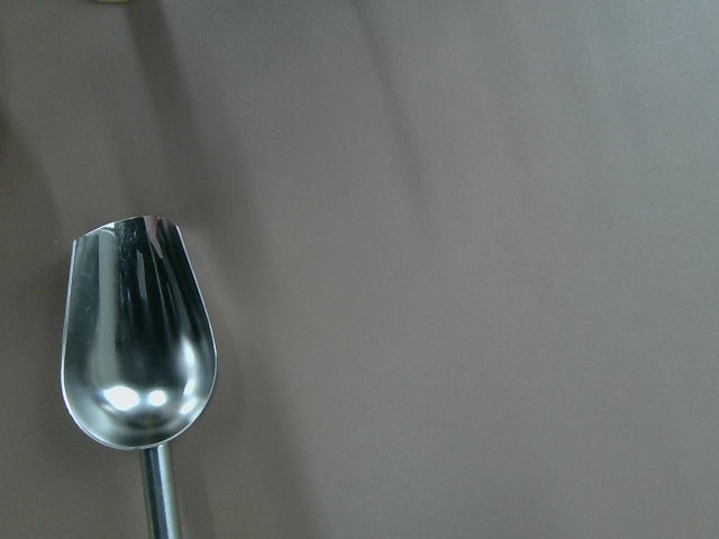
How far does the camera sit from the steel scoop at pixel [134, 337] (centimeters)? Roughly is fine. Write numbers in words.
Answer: Thirty-three centimetres.
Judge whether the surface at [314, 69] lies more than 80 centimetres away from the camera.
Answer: No.
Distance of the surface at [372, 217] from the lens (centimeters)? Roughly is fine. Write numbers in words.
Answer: Thirty-six centimetres.
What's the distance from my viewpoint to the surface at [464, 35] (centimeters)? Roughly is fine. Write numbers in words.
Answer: Thirty-six centimetres.
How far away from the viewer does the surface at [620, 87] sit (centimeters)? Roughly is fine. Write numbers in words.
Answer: Thirty-six centimetres.
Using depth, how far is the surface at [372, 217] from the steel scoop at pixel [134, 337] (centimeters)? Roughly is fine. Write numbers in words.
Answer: Eighteen centimetres.
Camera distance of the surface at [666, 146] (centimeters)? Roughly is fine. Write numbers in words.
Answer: Thirty-six centimetres.
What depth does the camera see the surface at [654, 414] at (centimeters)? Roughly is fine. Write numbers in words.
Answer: Thirty-seven centimetres.
